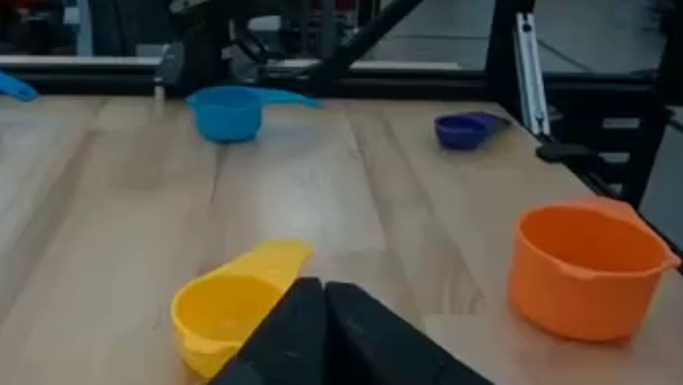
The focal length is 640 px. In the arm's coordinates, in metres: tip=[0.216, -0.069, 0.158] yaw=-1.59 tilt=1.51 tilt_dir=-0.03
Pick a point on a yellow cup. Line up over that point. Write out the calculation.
Yellow cup: pixel (226, 301)
Where the gripper would land: below the image
Gap right in the image ≈ -0.028 m
Gap up in the image ≈ 0.220 m
Image right, in the arm's axes = (cos(yaw), sin(yaw)) = (cos(-1.59), sin(-1.59)) = (-0.019, -1.000)
Image up, in the arm's axes = (-sin(yaw), cos(yaw)) = (1.000, -0.019)
Move = gap right × image right + gap up × image up = -0.028 × (-0.019, -1.000) + 0.220 × (1.000, -0.019) = (0.221, 0.024) m
New position = tip + move = (0.216, -0.069) + (0.221, 0.024) = (0.437, -0.045) m
Distance to move = √(0.221² + 0.024²) = 0.222 m
Lined up before the move (within 0.02 m)? 0.222 ≥ 0.02, so no
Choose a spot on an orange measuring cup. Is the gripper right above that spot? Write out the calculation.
Orange measuring cup: pixel (568, 295)
Where the gripper would land: below the image
Gap right in the image ≈ 0.165 m
Gap up in the image ≈ 0.214 m
Image right, in the arm's axes = (cos(yaw), sin(yaw)) = (cos(-1.59), sin(-1.59)) = (-0.019, -1.000)
Image up, in the arm's axes = (-sin(yaw), cos(yaw)) = (1.000, -0.019)
Move = gap right × image right + gap up × image up = 0.165 × (-0.019, -1.000) + 0.214 × (1.000, -0.019) = (0.211, -0.169) m
New position = tip + move = (0.216, -0.069) + (0.211, -0.169) = (0.427, -0.238) m
Distance to move = √(0.211² + (-0.169)²) = 0.270 m
Lined up (within 0.02 m)? 0.270 ≥ 0.02, so no
